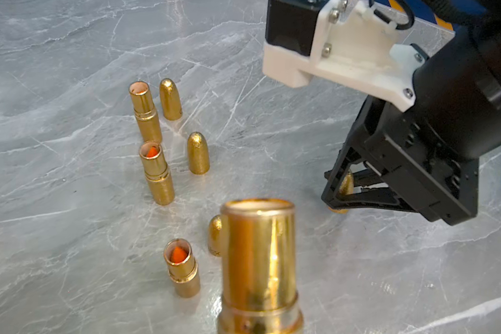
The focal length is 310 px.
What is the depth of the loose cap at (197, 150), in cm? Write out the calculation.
True span ≈ 3.9 cm
Edges: (195, 131), (200, 175)
Span in the image = √((200 − 195)² + (175 − 131)²) = 44 px
Depth = focal length × true span / span in the image = 310 × 3.9 / 44 = 27.5 cm
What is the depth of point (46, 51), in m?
0.363
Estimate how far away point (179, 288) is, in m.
0.214
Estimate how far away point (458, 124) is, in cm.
16.6
